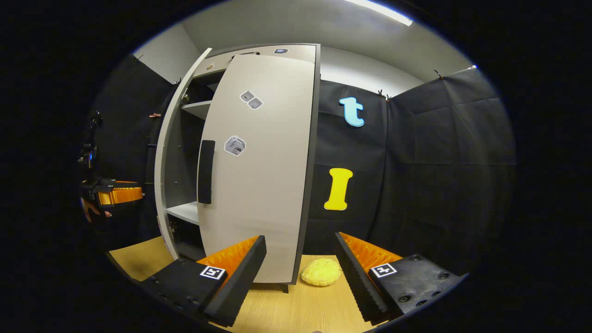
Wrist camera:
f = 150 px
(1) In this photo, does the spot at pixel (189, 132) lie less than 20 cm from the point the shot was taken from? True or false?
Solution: false
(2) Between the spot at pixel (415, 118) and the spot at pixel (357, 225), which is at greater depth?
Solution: For the spot at pixel (415, 118) versus the spot at pixel (357, 225), the deeper object is the spot at pixel (357, 225).
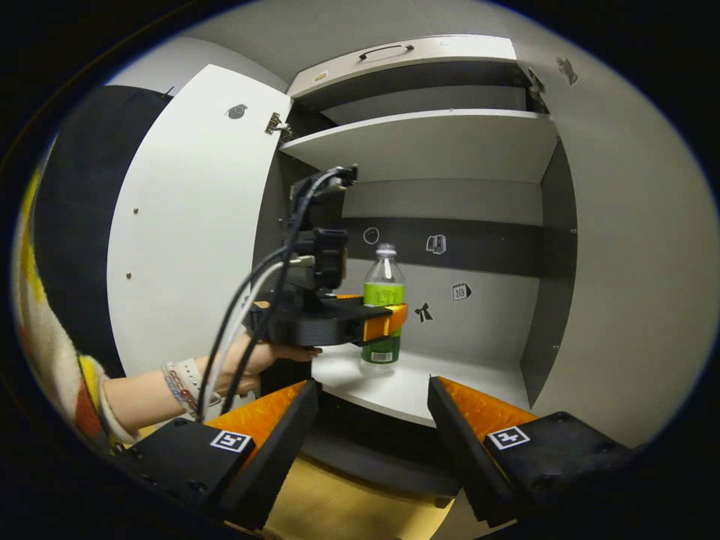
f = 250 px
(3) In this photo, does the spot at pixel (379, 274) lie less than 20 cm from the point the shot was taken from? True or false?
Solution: false
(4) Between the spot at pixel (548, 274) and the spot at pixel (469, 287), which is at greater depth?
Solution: For the spot at pixel (548, 274) versus the spot at pixel (469, 287), the deeper object is the spot at pixel (469, 287).
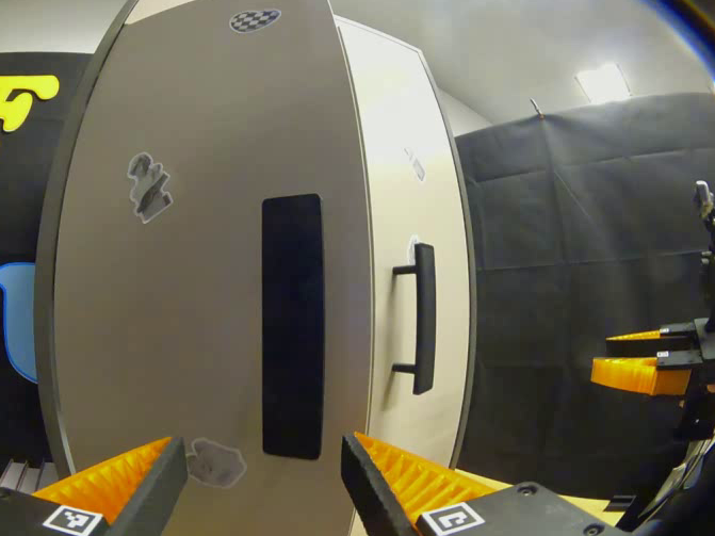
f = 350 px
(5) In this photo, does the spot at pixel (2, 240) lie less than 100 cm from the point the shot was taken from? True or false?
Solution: true
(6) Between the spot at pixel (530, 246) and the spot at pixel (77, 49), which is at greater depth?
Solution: For the spot at pixel (530, 246) versus the spot at pixel (77, 49), the deeper object is the spot at pixel (530, 246).
